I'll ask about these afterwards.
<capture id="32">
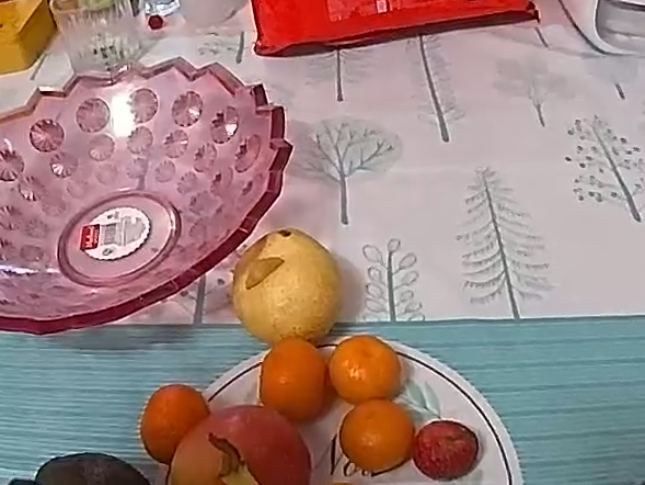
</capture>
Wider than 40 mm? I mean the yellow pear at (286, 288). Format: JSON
{"result": true}
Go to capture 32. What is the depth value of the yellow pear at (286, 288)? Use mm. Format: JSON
{"result_mm": 382}
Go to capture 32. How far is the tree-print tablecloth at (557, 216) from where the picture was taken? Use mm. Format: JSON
{"result_mm": 484}
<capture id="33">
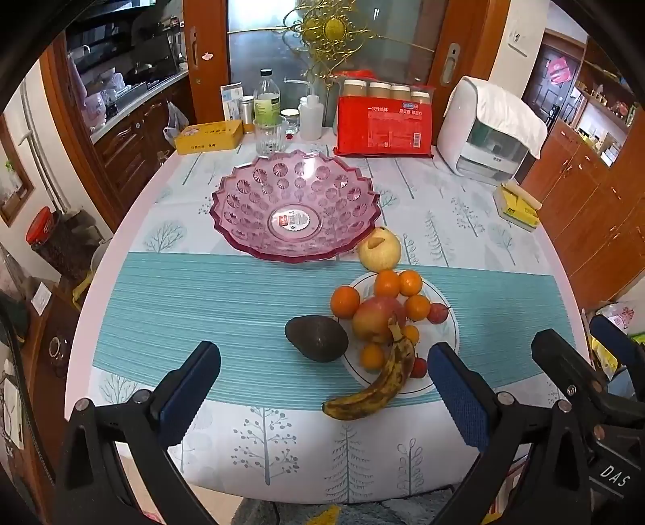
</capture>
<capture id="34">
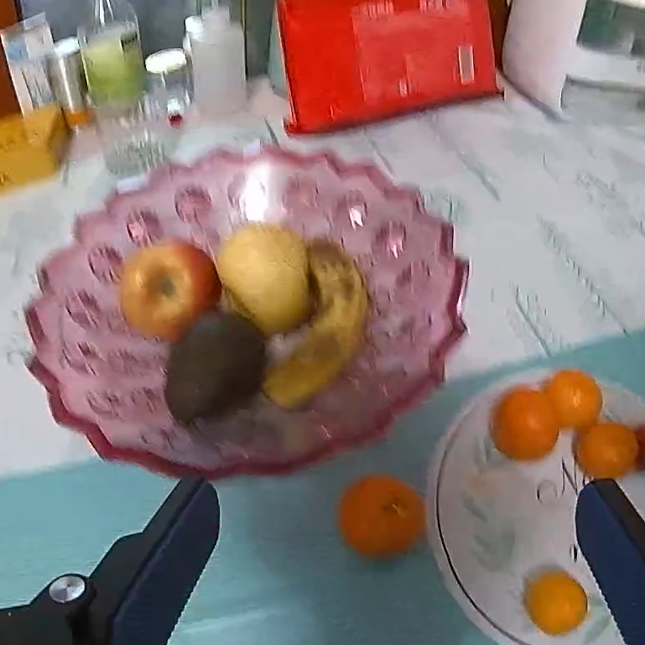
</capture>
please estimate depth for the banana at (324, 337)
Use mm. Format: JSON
{"result_mm": 307}
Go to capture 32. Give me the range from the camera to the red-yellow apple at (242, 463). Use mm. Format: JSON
{"result_mm": 293}
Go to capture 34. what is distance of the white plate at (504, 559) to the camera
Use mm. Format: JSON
{"result_mm": 275}
